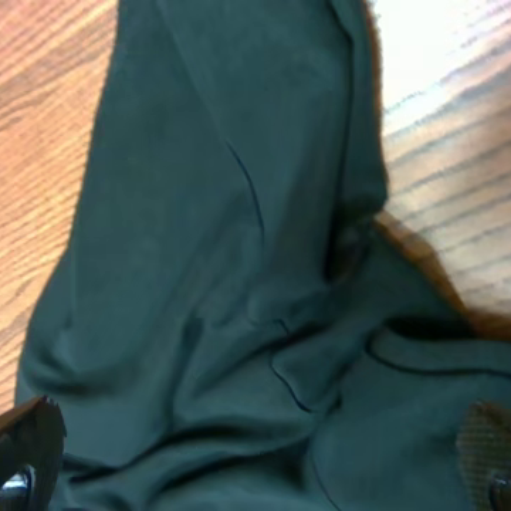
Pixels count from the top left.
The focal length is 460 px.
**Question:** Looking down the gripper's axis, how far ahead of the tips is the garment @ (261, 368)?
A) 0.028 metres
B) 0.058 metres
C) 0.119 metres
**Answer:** C

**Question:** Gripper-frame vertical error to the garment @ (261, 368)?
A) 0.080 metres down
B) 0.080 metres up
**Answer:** A

